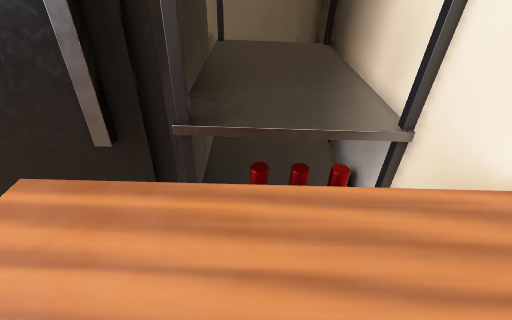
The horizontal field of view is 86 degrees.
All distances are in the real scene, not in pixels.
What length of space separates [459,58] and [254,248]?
43.8 centimetres

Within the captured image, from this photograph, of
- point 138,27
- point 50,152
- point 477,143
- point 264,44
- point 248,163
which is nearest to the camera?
point 477,143

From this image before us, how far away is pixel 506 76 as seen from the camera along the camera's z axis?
1.134ft

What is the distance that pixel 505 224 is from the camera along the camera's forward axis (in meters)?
0.262

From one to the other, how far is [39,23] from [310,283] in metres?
0.650

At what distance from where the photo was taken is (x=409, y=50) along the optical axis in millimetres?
560

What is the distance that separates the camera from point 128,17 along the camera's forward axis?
0.530m

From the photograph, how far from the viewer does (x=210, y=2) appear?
1290 millimetres

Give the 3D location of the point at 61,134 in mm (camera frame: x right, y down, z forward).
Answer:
(-465, -61, 655)

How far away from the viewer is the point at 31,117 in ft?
2.063

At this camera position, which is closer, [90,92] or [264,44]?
[90,92]

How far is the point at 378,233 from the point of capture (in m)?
0.247

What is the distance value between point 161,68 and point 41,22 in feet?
0.729

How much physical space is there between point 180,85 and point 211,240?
334 mm

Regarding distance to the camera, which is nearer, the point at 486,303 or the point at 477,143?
the point at 486,303

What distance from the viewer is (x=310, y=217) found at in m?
0.260

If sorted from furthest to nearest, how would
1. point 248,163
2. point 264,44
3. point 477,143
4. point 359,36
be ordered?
point 264,44
point 248,163
point 359,36
point 477,143

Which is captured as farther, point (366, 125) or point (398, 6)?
point (398, 6)

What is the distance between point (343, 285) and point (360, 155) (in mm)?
641

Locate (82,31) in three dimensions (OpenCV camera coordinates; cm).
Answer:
(-32.5, -24.1, 51.3)

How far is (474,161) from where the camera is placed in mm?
391

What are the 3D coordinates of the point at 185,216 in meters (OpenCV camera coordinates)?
(-0.066, 0.053, 0.255)

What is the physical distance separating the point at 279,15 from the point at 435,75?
40.58 inches
